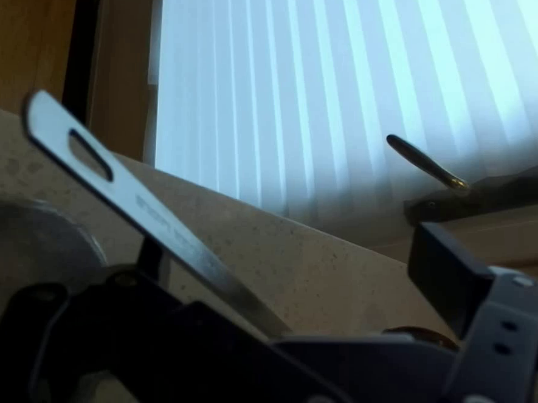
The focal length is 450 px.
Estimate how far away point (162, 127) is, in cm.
97.3
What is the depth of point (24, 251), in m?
0.14
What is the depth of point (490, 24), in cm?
55.5
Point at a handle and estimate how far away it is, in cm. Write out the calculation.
Location: (404, 148)
Endpoints: (387, 135), (469, 195)
Apparent size = sqrt((469 - 387)^2 + (195 - 135)^2) = 102 px
Real size: about 11.6 cm
Distance from the camera = focal length * real size / apparent size = 450 * 11.6 / 102 = 51.2 cm
